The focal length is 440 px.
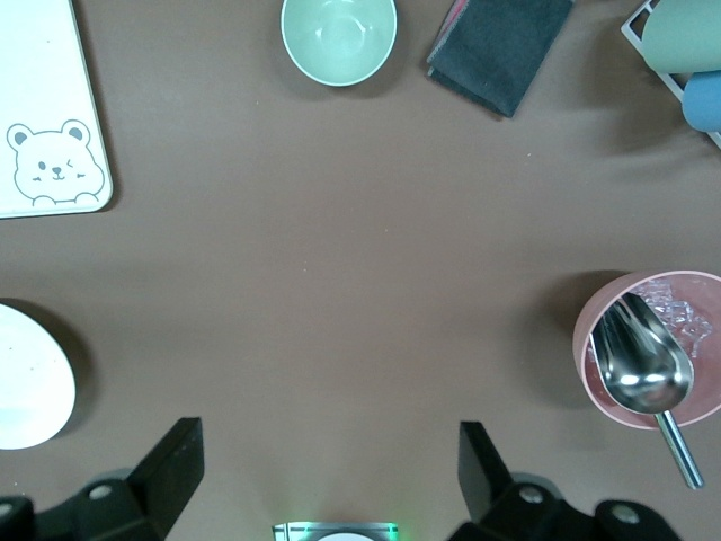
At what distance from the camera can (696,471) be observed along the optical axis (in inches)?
19.61

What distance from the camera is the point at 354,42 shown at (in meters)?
0.490

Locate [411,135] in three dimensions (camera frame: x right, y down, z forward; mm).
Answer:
(58, -165, 525)

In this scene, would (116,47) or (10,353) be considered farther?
(10,353)

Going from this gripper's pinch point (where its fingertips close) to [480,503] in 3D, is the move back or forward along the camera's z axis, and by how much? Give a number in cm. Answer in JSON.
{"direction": "back", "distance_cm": 4.4}

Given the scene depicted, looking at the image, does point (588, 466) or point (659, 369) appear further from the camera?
point (588, 466)

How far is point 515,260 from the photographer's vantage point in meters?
0.562

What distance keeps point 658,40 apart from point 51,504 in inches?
40.15

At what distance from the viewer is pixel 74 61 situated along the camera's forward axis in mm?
510

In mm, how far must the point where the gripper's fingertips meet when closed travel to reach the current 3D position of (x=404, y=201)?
415

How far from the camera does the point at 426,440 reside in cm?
63.2

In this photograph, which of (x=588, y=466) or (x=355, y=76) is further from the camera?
(x=588, y=466)

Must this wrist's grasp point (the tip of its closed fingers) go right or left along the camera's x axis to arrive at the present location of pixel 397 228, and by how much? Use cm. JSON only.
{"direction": "right", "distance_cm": 5.4}

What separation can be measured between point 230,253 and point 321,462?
13.27 inches

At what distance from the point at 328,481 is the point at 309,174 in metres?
0.452

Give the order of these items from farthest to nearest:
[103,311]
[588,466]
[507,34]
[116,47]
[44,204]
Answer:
[588,466], [103,311], [44,204], [116,47], [507,34]

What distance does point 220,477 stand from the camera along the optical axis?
0.658 metres

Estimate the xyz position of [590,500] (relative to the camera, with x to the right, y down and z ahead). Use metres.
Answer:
(0.343, 0.345, 0.651)

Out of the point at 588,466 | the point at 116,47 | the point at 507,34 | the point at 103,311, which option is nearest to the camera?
the point at 507,34

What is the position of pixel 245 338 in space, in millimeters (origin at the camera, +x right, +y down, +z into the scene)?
(-163, 91, 599)

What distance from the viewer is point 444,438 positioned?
2.069 ft

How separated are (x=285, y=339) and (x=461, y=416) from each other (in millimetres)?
272

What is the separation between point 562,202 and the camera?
1.774 ft

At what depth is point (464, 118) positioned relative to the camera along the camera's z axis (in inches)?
20.43

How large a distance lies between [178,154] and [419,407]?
0.465 m

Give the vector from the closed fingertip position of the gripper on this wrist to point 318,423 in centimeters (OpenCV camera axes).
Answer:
(-5.4, 15.9, 46.6)

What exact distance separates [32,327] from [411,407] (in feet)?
1.729
